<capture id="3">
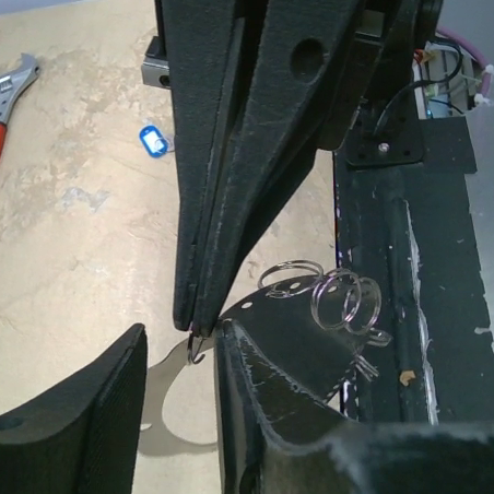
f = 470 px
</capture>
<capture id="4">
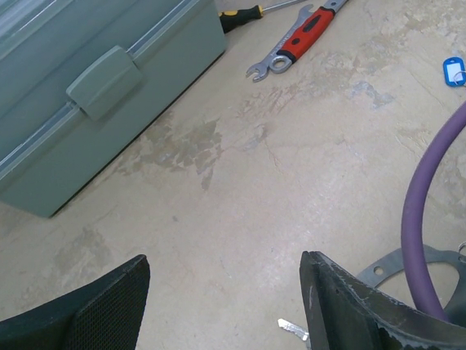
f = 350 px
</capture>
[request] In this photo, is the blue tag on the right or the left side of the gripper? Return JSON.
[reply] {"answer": "right"}
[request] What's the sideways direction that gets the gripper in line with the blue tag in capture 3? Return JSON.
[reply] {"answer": "left"}
